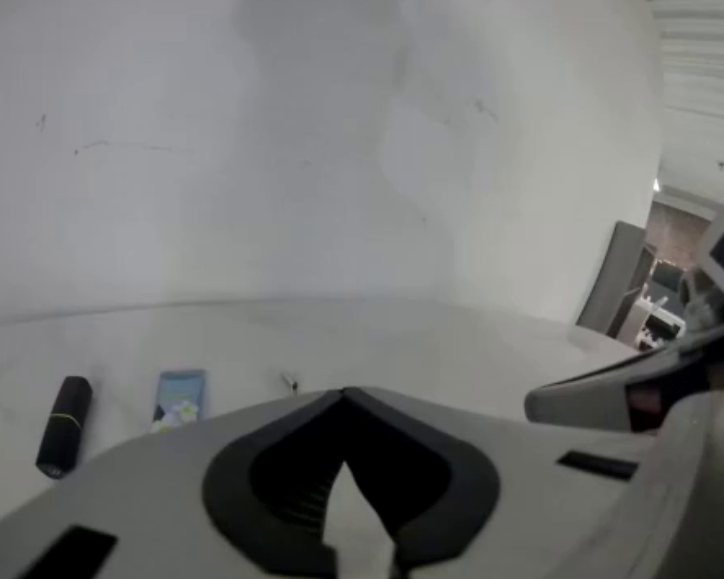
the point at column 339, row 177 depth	10.5 inches
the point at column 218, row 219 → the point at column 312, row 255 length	4.7 inches
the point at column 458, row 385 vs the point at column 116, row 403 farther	The point at column 458, row 385
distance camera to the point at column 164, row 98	6.0 inches
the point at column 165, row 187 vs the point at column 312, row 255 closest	The point at column 165, row 187
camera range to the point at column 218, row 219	9.0 inches
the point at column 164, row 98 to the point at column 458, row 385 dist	16.1 inches
